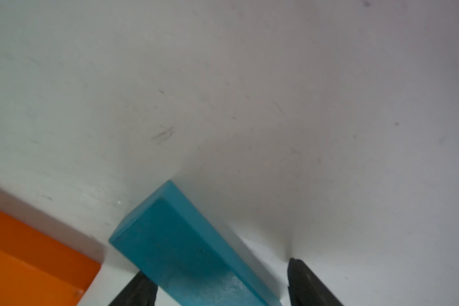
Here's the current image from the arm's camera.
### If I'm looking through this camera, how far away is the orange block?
Estimated at 0.076 m.

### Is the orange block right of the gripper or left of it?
Easy: left.

